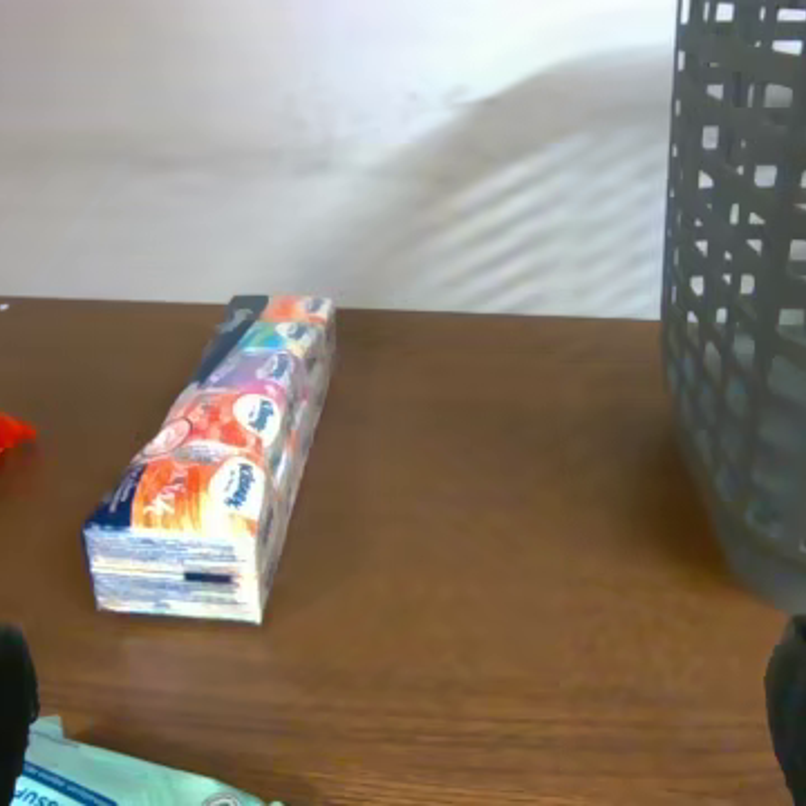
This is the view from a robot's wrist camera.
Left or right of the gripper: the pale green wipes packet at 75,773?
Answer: left
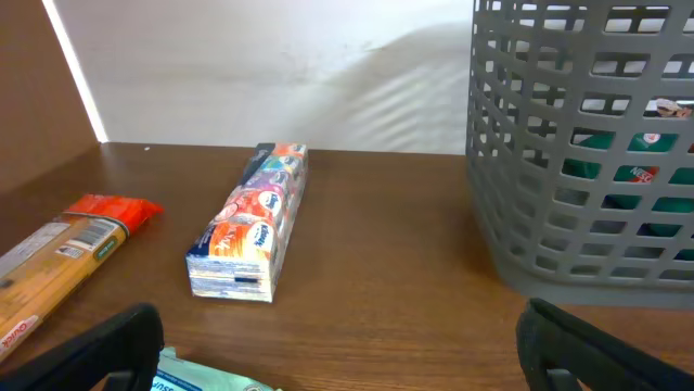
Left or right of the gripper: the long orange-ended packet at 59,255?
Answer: left
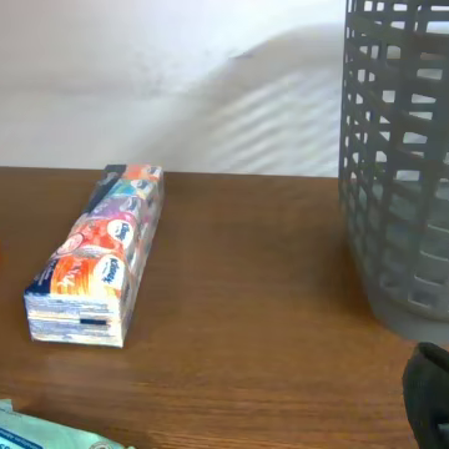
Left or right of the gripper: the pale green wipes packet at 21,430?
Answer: left
